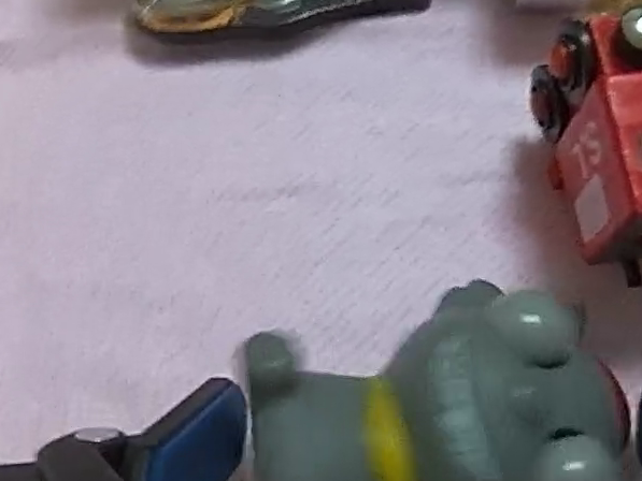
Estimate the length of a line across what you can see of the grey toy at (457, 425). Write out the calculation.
Real size ≈ 6.4 cm
Edge pixels: (253, 445), (627, 410)
Size in pixels = √((627 - 253)² + (445 - 410)²) = 376 px
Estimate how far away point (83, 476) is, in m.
0.086
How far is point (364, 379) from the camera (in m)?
0.135
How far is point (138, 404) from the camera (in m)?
0.163
